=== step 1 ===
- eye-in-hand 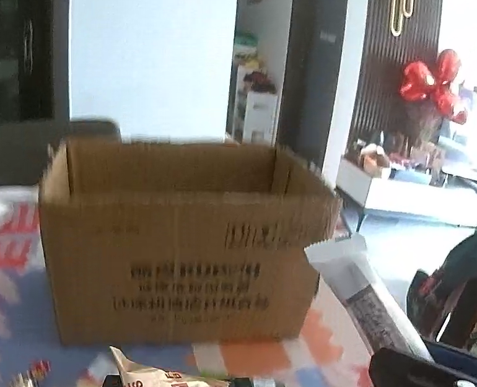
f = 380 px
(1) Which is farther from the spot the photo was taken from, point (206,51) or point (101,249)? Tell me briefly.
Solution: Point (206,51) is more distant.
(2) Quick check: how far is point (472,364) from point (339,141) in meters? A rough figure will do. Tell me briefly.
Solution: Close to 2.64 m.
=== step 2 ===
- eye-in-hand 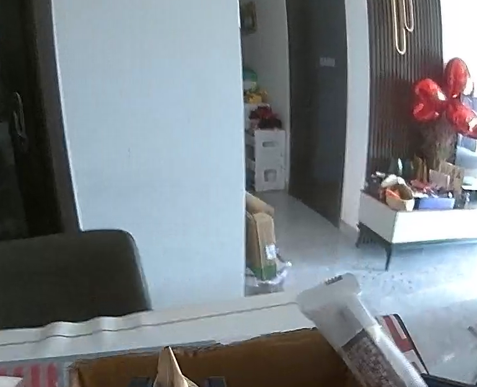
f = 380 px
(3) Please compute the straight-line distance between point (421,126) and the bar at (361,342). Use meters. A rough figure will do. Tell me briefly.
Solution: The distance is about 2.58 m.
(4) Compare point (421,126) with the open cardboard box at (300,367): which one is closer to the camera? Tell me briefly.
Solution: I'd say the open cardboard box at (300,367).
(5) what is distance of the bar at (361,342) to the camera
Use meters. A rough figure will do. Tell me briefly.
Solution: Estimated at 0.14 m.
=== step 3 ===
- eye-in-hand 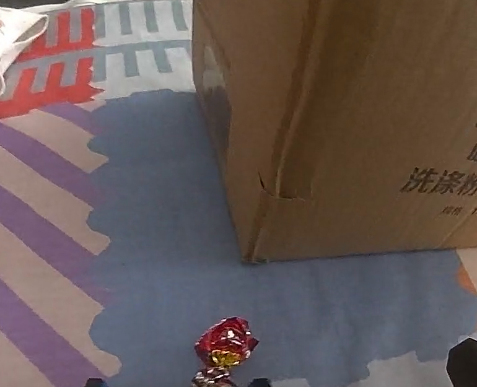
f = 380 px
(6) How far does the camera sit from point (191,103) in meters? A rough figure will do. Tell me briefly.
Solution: That's 0.23 m.
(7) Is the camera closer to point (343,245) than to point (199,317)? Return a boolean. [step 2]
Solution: False
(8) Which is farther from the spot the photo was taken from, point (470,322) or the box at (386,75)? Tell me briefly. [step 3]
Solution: Looks like point (470,322).
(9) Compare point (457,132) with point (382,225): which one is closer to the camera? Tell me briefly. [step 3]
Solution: I'd say point (457,132).
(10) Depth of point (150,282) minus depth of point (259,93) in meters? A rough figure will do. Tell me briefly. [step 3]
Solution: 0.03 m, approximately.
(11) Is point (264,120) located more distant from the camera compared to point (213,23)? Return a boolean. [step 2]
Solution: True
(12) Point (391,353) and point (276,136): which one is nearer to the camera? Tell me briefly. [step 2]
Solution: Point (391,353) is closest.
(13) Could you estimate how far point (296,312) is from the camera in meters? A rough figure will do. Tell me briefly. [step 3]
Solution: I'd estimate 0.14 m.
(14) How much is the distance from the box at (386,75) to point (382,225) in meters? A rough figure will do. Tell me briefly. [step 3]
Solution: Roughly 0.07 m in a straight line.
